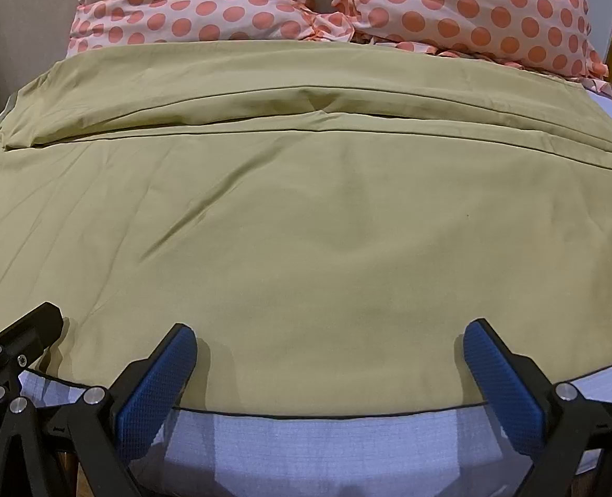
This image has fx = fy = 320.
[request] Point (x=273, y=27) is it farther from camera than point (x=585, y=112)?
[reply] Yep.
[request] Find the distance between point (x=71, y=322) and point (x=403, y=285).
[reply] roughly 16.1 centimeters
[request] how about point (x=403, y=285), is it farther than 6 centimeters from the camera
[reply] Yep.
